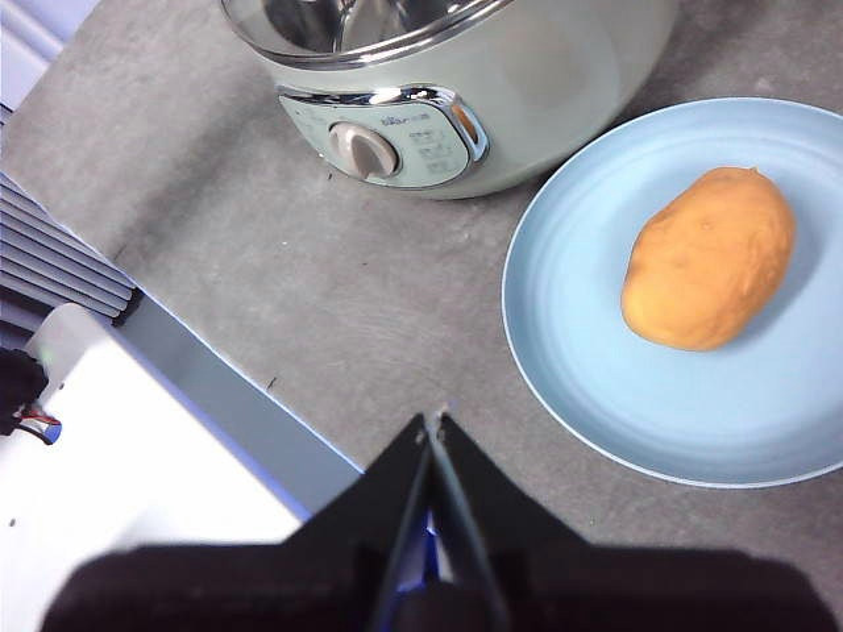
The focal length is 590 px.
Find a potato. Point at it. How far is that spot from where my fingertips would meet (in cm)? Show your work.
Where the fingertips would meet: pixel (431, 428), depth ≈ 13.4 cm
Potato: pixel (710, 258), depth ≈ 25.4 cm
Ahead = object depth − fingertip depth = 25.4 − 13.4 = 12.0 cm
Right of the fingertips ≈ 11.8 cm
Down from the fingertips ≈ -5.0 cm
Distance = √(ahead² + right² + down²) = √(12.0² + 11.8² + (-5.0)²) = 17.6 cm
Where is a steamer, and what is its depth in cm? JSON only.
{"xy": [553, 92], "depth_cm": 29.9}
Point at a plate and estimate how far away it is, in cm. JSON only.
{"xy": [580, 357], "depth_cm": 31.5}
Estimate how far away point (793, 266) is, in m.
0.29
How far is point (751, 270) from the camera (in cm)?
25.2
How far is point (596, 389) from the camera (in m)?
0.30
